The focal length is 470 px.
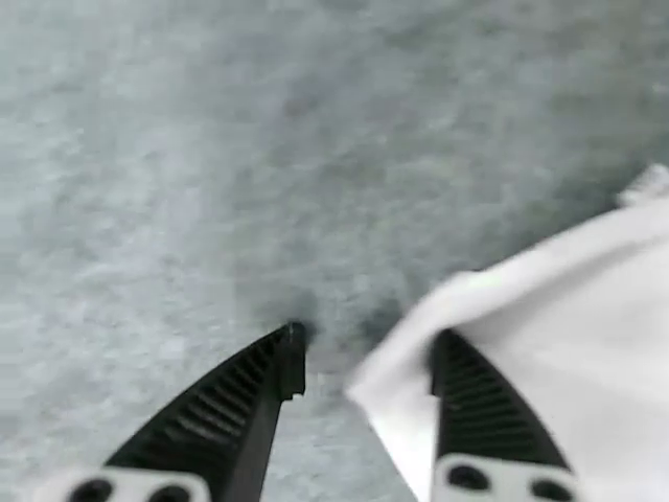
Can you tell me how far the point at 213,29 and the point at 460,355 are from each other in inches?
3.25

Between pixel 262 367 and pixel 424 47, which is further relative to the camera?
pixel 262 367

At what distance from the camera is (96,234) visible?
0.332 ft

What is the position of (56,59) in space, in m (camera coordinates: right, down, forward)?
(-0.047, -0.033, 0.084)

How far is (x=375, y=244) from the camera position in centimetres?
10.2

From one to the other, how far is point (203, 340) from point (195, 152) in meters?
0.047

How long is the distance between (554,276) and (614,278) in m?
0.014

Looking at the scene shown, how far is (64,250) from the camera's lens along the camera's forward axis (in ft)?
0.339

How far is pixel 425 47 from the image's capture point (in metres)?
0.081

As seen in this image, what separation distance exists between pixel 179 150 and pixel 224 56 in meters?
0.020

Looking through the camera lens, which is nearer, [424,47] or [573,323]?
[424,47]

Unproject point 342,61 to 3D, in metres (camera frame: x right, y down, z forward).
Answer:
(0.003, -0.032, 0.082)

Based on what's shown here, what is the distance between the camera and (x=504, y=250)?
4.03 inches

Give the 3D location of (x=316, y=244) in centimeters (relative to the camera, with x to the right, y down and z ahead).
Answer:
(-0.2, -0.1, 10.2)

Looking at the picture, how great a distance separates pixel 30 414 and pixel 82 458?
0.019 m

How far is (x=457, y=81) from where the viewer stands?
0.084m

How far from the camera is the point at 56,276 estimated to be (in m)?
0.106

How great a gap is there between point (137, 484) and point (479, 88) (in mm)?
87

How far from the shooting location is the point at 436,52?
0.081 meters

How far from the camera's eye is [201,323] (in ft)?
0.369
